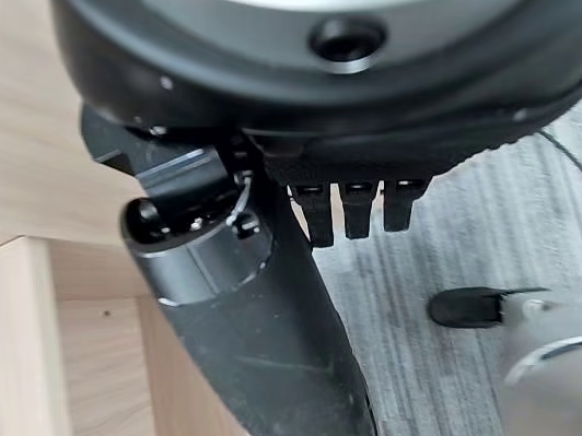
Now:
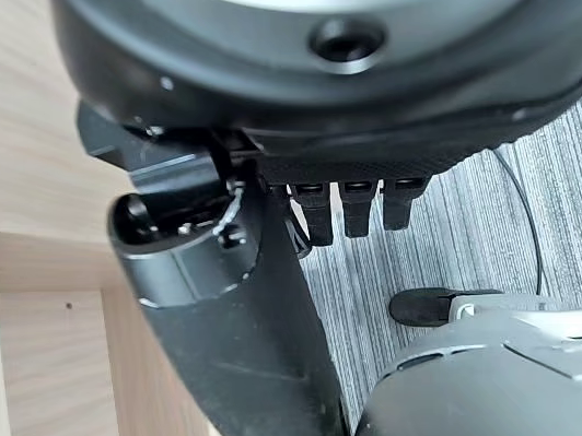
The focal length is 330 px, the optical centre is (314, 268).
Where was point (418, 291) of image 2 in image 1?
[460, 291]
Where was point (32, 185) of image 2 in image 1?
[93, 191]
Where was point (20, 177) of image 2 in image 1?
[83, 183]
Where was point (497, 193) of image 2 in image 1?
[539, 188]
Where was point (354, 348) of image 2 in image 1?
[393, 351]
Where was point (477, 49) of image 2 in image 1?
on the gripper
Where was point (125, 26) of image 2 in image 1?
on the gripper
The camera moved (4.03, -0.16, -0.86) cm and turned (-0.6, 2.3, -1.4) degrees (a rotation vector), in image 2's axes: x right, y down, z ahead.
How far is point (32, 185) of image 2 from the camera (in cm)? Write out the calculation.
Match in image 1: (93, 191)
Lens distortion: small
Without the rotation = (93, 191) rotated by (0.6, -2.3, 1.4) degrees = (75, 179)
Disparity in x = 75 − 32 = 43 px
Pixels from centre = 75 − 314 = -239 px
Depth = (focal length × move right − pixels from centre × move ahead) / disparity = (330 × 4.03 − (-239) × (-0.86)) / 43 = (1329.9 − 205.54) / 43 = 1124.36 / 43 = 26.1 cm
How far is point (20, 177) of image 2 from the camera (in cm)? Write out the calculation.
Match in image 1: (83, 183)
Lens distortion: small
Without the rotation = (83, 183) rotated by (0.6, -2.3, 1.4) degrees = (64, 171)
Disparity in x = 64 − 20 = 44 px
Pixels from centre = 64 − 314 = -250 px
Depth = (focal length × move right − pixels from centre × move ahead) / disparity = (330 × 4.03 − (-250) × (-0.86)) / 44 = (1329.9 − 215) / 44 = 1114.9 / 44 = 25.3 cm
